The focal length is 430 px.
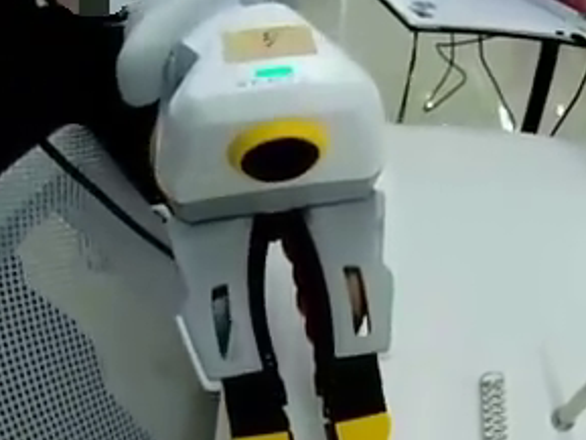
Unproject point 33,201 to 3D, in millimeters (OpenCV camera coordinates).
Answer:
(-129, -16, 188)

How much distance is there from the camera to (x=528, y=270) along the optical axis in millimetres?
318

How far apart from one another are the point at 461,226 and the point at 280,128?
0.987 feet

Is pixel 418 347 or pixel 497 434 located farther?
pixel 418 347

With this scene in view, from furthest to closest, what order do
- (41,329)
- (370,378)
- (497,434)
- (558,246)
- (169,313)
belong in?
1. (558,246)
2. (169,313)
3. (497,434)
4. (41,329)
5. (370,378)

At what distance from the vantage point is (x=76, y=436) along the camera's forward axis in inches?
6.71

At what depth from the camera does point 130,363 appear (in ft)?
0.72

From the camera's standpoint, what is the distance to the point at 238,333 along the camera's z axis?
148mm

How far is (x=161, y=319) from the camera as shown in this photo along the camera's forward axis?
0.25 meters

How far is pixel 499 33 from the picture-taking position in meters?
0.44

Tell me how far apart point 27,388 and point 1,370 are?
0.63 inches

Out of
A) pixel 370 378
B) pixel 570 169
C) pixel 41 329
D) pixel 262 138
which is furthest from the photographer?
pixel 570 169

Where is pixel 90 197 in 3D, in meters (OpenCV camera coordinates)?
(-0.111, -0.017, 0.220)

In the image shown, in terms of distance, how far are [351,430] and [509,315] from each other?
0.20 meters

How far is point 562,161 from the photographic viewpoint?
1.507 ft

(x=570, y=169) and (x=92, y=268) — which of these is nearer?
(x=92, y=268)

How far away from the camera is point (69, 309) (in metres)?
0.20

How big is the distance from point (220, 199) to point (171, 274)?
0.519ft

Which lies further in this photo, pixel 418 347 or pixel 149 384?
pixel 418 347

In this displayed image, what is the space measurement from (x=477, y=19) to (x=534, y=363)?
39.9 centimetres

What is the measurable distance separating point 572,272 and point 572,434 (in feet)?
0.52

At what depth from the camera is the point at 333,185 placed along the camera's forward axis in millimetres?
132

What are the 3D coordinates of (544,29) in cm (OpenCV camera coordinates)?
(29.9, -25.7, 43.5)
